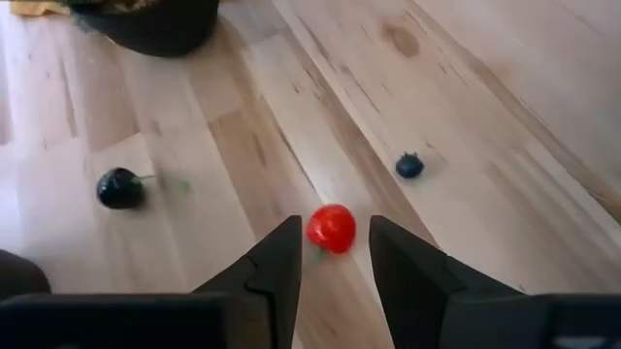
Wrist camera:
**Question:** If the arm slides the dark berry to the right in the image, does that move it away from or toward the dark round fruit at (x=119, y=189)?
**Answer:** Away from.

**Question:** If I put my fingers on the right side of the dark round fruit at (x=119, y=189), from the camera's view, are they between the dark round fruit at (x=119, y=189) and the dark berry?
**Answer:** Yes.

